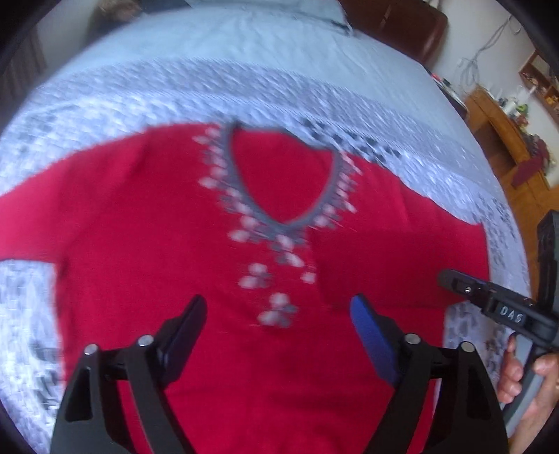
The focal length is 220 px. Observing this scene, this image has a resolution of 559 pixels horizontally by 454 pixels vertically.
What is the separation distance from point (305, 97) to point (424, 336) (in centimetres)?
41.6

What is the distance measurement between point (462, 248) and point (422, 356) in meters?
0.331

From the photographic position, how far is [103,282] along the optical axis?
0.137m

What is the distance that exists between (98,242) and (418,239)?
373 millimetres

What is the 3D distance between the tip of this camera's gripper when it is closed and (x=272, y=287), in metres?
0.049

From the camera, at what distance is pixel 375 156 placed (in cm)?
30.7

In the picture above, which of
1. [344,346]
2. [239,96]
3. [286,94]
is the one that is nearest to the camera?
[344,346]

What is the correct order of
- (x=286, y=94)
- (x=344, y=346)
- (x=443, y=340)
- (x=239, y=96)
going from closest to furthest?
(x=344, y=346), (x=443, y=340), (x=239, y=96), (x=286, y=94)

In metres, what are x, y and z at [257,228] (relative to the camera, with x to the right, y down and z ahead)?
(-0.020, -0.008, 0.203)

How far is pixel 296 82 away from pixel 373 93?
0.719 feet

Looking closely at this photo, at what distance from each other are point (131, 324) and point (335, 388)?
181 millimetres

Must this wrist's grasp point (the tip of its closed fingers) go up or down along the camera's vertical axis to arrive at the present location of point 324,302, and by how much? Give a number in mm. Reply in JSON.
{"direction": "down", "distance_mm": 24}

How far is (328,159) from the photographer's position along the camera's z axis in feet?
0.884

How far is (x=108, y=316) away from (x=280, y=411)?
0.530ft

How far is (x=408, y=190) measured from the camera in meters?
0.286

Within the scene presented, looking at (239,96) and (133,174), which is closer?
(133,174)

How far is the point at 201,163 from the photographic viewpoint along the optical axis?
0.215 m

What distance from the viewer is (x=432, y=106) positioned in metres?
0.517

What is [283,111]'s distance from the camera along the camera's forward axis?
0.969ft

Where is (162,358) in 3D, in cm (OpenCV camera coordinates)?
(-4.4, 4.6, 6.4)

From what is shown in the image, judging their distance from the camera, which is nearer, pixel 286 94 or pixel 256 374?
pixel 256 374

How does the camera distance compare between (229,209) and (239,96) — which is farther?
(239,96)

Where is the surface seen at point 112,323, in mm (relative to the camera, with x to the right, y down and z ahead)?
(-136, 70, 126)

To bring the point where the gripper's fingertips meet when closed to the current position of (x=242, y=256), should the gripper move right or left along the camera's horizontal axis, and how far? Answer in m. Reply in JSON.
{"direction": "left", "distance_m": 0.031}

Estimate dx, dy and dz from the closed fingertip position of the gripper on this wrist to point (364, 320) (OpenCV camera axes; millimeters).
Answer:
(43, 7, -36)

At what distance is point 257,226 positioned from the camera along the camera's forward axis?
0.204 meters

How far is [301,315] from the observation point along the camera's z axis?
6.86 inches
